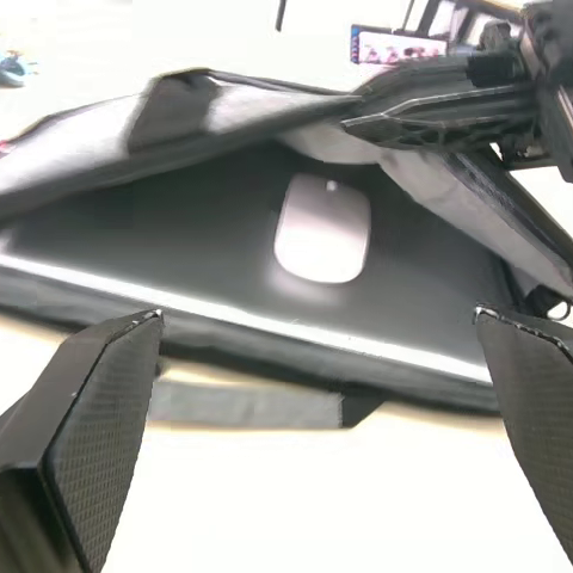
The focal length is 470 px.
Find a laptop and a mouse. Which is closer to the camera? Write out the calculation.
Laptop: pixel (263, 324), depth ≈ 25.1 cm
Mouse: pixel (321, 230), depth ≈ 30.4 cm
Comparison: 25.1 < 30.4
Closer: laptop
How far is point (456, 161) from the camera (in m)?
0.226
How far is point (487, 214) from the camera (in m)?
0.240
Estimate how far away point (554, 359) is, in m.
0.077
